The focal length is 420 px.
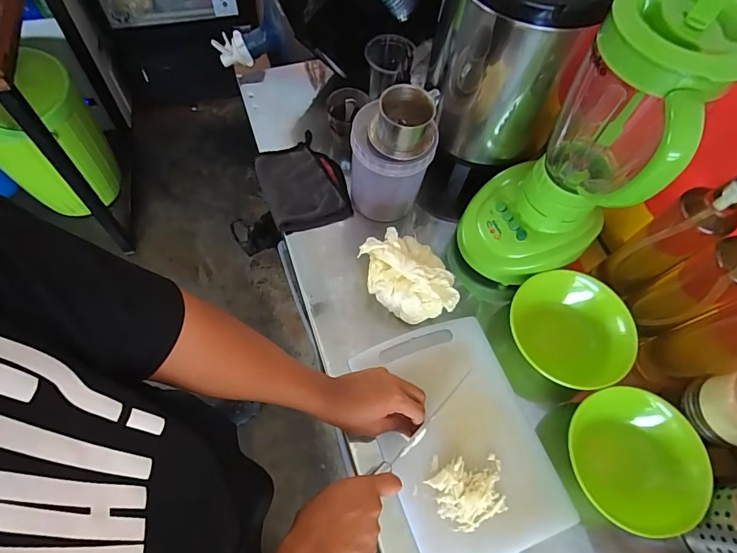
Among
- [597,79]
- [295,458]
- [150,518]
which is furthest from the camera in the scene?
[295,458]

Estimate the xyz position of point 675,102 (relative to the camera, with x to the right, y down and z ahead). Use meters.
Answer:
(0.280, -0.158, 0.409)

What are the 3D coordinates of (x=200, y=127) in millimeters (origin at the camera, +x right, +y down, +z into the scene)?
(-691, -608, 1738)

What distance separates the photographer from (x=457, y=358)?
607 millimetres

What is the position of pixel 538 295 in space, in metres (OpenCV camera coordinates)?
(0.251, 0.030, 0.641)

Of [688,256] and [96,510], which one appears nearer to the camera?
[96,510]

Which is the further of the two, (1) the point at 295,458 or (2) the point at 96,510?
(1) the point at 295,458

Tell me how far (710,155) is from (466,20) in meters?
0.37

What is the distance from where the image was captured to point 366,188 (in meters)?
0.66

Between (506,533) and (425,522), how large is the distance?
101 millimetres

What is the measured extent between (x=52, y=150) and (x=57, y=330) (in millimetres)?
1014

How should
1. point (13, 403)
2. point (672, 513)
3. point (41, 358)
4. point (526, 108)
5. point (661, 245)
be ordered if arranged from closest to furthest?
point (13, 403), point (41, 358), point (672, 513), point (661, 245), point (526, 108)

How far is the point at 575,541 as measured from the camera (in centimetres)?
54.1

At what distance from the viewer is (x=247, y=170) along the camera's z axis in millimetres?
1634

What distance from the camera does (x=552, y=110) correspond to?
24.92 inches

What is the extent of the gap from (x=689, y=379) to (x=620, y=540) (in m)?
0.26

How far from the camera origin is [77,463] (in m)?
0.26

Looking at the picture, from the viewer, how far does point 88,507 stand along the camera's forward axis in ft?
0.86

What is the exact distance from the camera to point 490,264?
65.0 centimetres

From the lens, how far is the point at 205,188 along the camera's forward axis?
64.03 inches

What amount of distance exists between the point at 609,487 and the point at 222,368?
502mm

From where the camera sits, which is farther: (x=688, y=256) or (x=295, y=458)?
(x=295, y=458)

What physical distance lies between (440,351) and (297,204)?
0.33 meters
